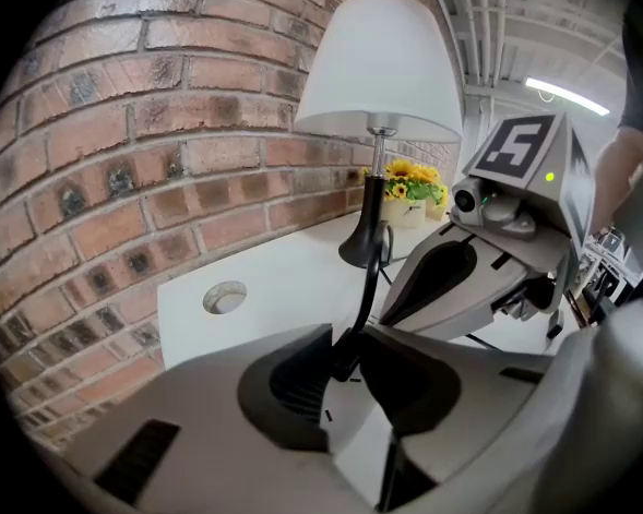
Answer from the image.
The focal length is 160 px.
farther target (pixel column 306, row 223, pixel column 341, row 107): pixel column 306, row 223
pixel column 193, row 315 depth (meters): 0.17
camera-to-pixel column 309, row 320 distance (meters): 0.18
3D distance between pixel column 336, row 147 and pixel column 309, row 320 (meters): 0.36
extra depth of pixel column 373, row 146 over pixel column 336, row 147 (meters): 0.08
